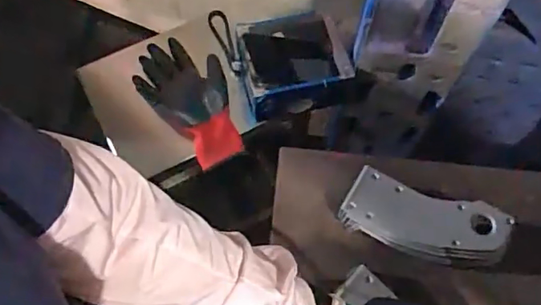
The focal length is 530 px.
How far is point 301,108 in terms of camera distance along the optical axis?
798 millimetres

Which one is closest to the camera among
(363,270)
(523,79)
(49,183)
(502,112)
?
(49,183)

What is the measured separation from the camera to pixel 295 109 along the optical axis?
0.80 metres

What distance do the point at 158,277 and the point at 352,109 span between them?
554mm

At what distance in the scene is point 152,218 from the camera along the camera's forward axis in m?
0.35

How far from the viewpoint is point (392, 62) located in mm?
734

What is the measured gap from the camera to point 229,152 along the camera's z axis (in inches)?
30.61

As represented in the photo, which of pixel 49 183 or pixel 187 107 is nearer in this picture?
pixel 49 183

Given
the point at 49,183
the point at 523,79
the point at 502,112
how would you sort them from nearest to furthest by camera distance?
1. the point at 49,183
2. the point at 523,79
3. the point at 502,112

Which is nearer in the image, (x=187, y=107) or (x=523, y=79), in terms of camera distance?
(x=187, y=107)

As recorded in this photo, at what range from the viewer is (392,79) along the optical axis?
766 millimetres

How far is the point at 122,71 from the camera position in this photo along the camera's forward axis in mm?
823

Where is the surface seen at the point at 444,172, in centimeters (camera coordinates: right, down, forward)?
(22.0, 2.5, 66.6)

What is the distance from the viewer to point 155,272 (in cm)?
35.3

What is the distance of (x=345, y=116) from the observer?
862 millimetres

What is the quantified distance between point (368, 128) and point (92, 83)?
459mm

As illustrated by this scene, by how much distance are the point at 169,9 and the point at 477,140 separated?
679mm

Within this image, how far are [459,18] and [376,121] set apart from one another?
0.27 metres

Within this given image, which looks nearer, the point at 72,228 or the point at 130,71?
the point at 72,228

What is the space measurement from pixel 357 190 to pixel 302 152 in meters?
0.11

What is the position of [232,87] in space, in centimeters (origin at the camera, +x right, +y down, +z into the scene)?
(-5.7, -9.7, 79.1)

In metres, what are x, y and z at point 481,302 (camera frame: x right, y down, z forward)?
(0.239, 0.170, 0.596)

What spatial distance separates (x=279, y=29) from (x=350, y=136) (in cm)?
23.1
